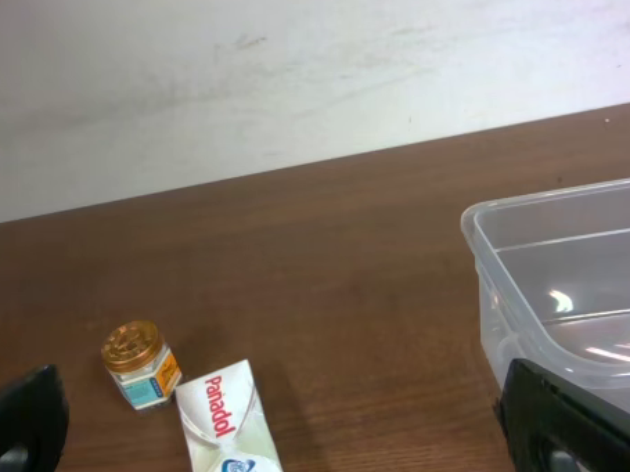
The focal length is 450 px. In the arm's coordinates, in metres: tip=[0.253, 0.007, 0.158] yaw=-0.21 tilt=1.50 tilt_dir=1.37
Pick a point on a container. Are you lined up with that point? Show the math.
Container: pixel (593, 204)
Where the gripper would land if it went straight down: below the picture
Offset right in the picture ≈ 0.168 m
Offset up in the picture ≈ 0.168 m
Picture right, in the arm's axes = (cos(yaw), sin(yaw)) = (cos(-0.21), sin(-0.21)) = (0.978, -0.208)
Picture up, in the arm's axes = (-sin(yaw), cos(yaw)) = (0.208, 0.978)
Move = offset right · picture right + offset up · picture up = 0.168 · (0.978, -0.208) + 0.168 · (0.208, 0.978) = (0.199, 0.129) m
New position = tip + move = (0.253, 0.007) + (0.199, 0.129) = (0.452, 0.136) m
Distance to move = √(0.199² + 0.129²) = 0.237 m
Lined up (within 0.02 m)? 0.237 ≥ 0.02, so no
